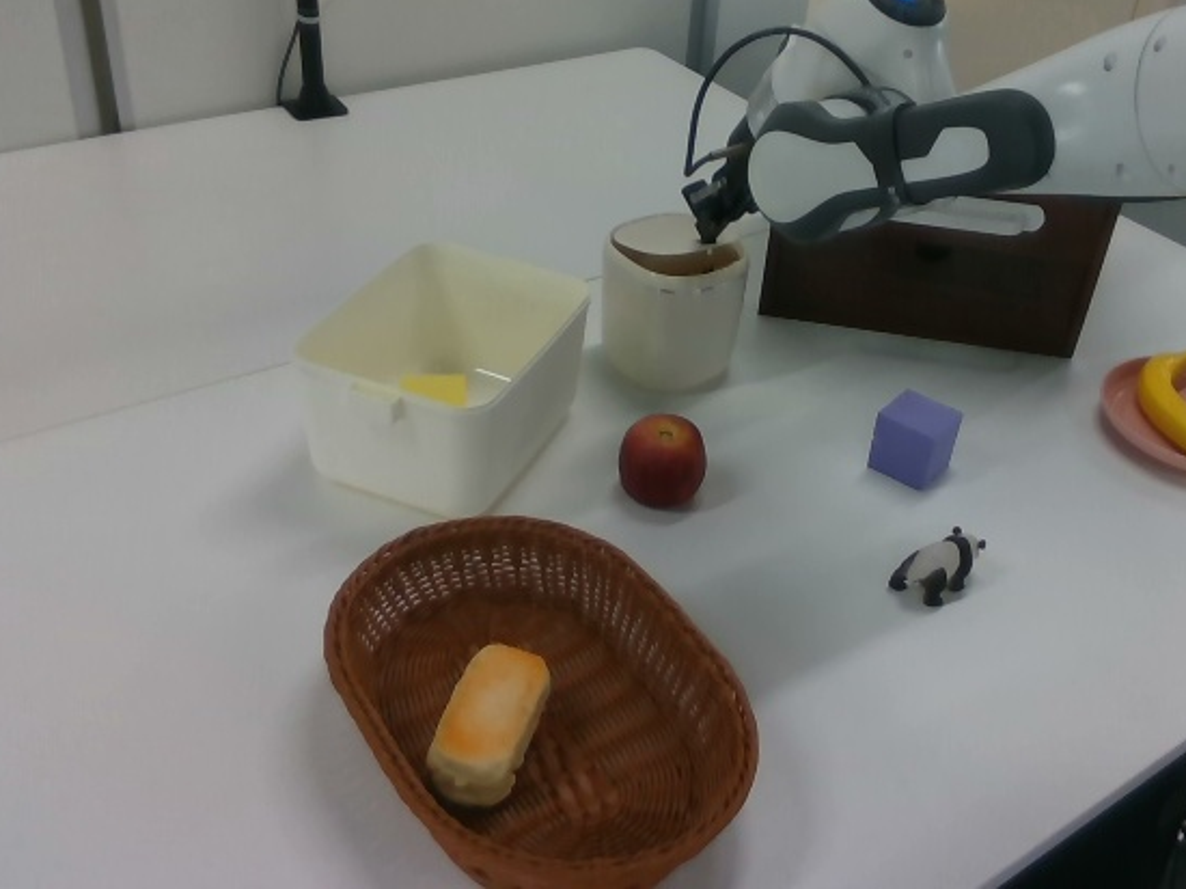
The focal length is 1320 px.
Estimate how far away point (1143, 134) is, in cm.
74.6
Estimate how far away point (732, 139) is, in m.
1.124
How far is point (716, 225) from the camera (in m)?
1.223
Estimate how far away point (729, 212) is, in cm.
118.3
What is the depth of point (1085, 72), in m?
0.771
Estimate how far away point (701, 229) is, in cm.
123.3
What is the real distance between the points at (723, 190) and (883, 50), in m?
0.232
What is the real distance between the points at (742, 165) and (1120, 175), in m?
0.399
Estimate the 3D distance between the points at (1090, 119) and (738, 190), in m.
0.427
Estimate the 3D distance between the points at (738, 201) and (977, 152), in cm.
38.2
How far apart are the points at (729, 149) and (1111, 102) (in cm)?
42.2
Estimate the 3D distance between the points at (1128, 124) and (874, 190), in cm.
17.6
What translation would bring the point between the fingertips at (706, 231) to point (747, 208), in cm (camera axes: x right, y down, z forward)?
3.6, -1.5, -5.8
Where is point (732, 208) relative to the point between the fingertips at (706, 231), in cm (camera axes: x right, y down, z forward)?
2.1, -1.3, -7.7
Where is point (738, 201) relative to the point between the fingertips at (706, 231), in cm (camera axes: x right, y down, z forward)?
2.7, -1.7, -9.0
